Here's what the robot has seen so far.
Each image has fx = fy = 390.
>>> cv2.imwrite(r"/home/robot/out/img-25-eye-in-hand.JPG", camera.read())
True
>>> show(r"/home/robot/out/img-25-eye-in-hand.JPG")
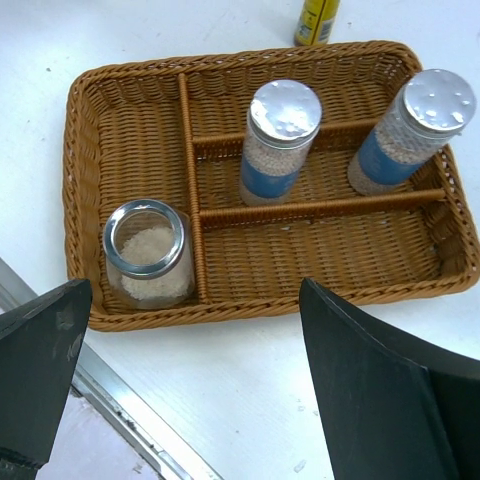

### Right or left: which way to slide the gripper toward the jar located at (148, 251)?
left

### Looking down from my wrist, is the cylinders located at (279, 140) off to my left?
no

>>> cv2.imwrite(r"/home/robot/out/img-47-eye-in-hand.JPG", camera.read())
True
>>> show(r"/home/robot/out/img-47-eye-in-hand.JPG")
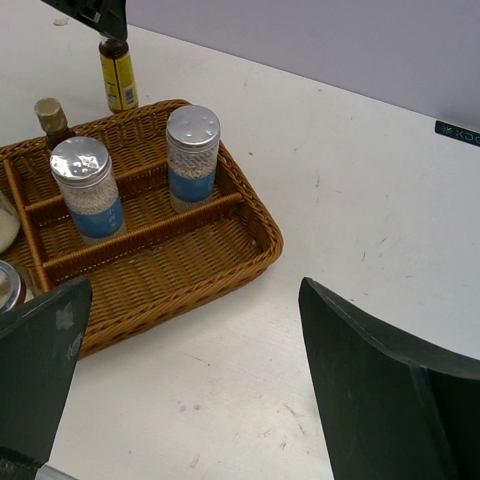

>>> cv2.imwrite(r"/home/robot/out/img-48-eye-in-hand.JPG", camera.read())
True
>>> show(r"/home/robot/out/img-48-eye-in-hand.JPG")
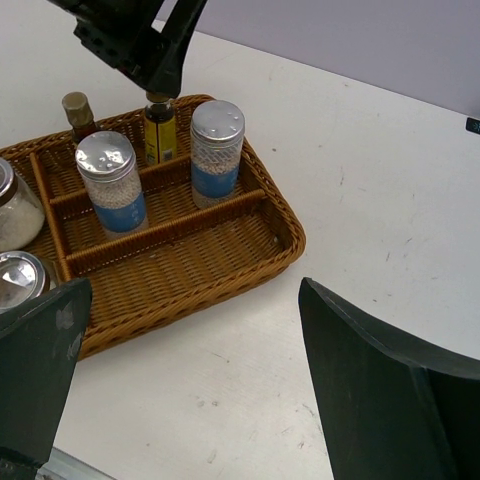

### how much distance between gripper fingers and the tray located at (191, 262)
about 35.0 cm

